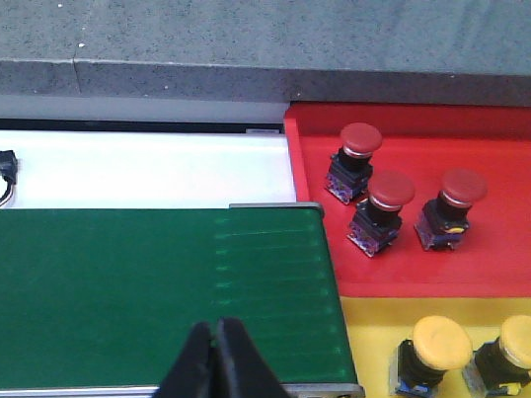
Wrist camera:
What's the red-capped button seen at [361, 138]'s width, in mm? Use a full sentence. The red-capped button seen at [361, 138] is approximately 37 mm in width.
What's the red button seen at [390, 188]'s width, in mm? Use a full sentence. The red button seen at [390, 188] is approximately 36 mm in width.
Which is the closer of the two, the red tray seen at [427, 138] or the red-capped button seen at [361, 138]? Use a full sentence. Comparing the red tray seen at [427, 138] with the red-capped button seen at [361, 138], the nearer to the camera is the red-capped button.
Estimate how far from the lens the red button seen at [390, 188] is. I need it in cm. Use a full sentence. The z-distance from the camera to the red button seen at [390, 188] is 40.4 cm.
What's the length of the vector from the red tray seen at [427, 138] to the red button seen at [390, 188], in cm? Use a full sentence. The distance separating the red tray seen at [427, 138] and the red button seen at [390, 188] is roughly 19.2 cm.
